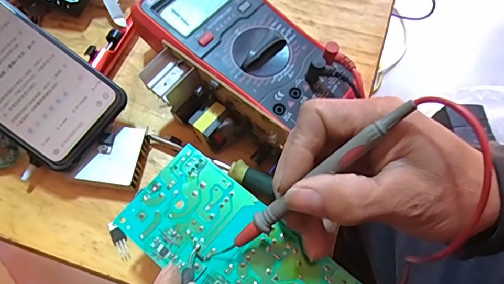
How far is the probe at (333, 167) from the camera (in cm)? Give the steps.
Opposite edges: (235, 245), (411, 101)
Actual size ~ 12.6 cm
Size in pixels = sqrt((411 - 235)**2 + (245 - 101)**2) = 227 px
Focal length ~ 410 px
Depth = focal length * actual size / size in pixels = 410 * 12.6 / 227 = 22.8 cm
